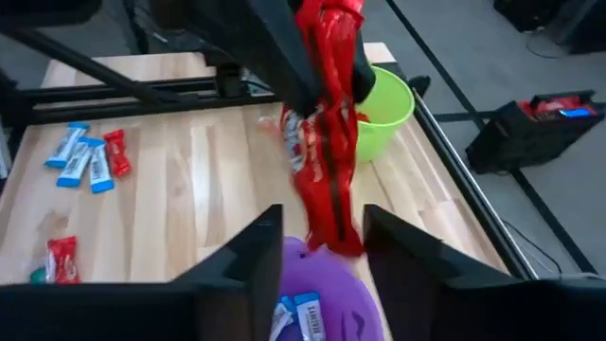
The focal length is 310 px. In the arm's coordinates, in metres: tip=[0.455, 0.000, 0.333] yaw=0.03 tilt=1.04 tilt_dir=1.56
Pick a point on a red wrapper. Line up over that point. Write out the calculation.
Red wrapper: pixel (323, 22)
Where the gripper would land: (331, 220)
Offset right in the picture ≈ -0.008 m
Offset up in the picture ≈ 0.036 m
Picture right, in the arm's axes = (cos(yaw), sin(yaw)) = (cos(0.03), sin(0.03)) = (1.000, 0.030)
Picture up, in the arm's axes = (-sin(yaw), cos(yaw)) = (-0.030, 1.000)
Move = offset right * picture right + offset up * picture up = -0.008 * (1.000, 0.030) + 0.036 * (-0.030, 1.000) = (-0.009, 0.036) m
Target = tip + move = (0.455, 0.000) + (-0.009, 0.036) = (0.446, 0.036) m
Distance to move = sqrt((-0.009)^2 + 0.036^2) = 0.037 m
Lined up already (within 0.02 m)? 0.037 >= 0.02, so no
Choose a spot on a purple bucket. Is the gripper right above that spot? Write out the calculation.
Purple bucket: pixel (316, 271)
Where the gripper would land: (331, 220)
Offset right in the picture ≈ 0.023 m (measured in the arm's xy plane; from this camera angle, the point appears left of the landing spot)
Offset up in the picture ≈ 0.072 m (measured in the arm's xy plane; from this camera angle, the point appears below the landing spot)
Picture right, in the arm's axes = (cos(yaw), sin(yaw)) = (cos(0.03), sin(0.03)) = (1.000, 0.030)
Picture up, in the arm's axes = (-sin(yaw), cos(yaw)) = (-0.030, 1.000)
Move = offset right * picture right + offset up * picture up = 0.023 * (1.000, 0.030) + 0.072 * (-0.030, 1.000) = (0.021, 0.073) m
Target = tip + move = (0.455, 0.000) + (0.021, 0.073) = (0.476, 0.073) m
Distance to move = sqrt(0.021^2 + 0.073^2) = 0.076 m
Lined up (within 0.02 m)? 0.076 >= 0.02, so no
